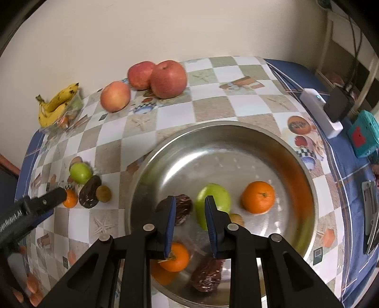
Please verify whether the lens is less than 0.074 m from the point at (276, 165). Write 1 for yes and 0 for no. 0
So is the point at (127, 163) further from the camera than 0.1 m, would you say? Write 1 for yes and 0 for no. 1
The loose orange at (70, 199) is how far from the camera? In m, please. 0.186 m
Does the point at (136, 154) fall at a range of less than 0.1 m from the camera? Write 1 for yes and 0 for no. 0
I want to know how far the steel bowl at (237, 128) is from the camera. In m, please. 0.176 m
